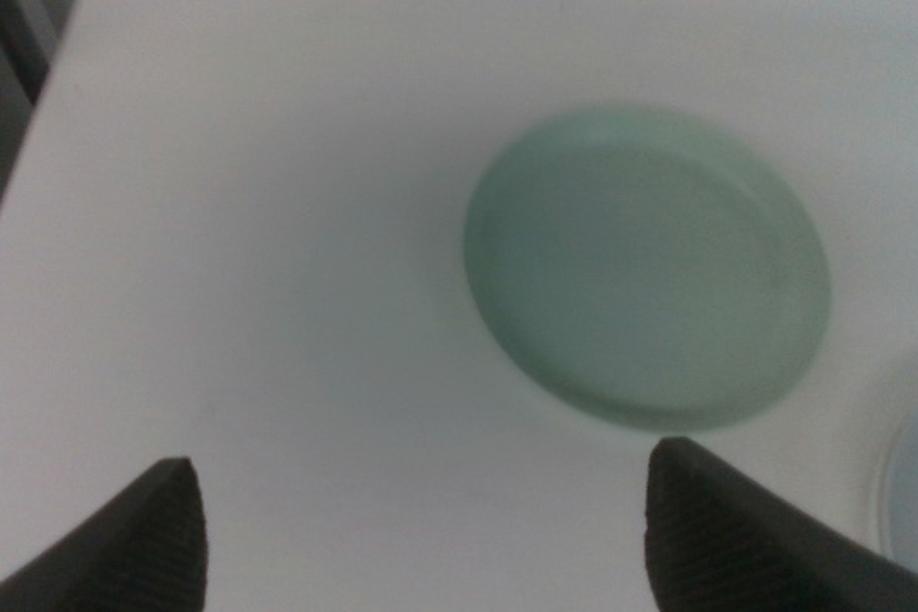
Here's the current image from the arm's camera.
The separation between the fingertips and the green bowl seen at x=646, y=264 measures 31 cm.
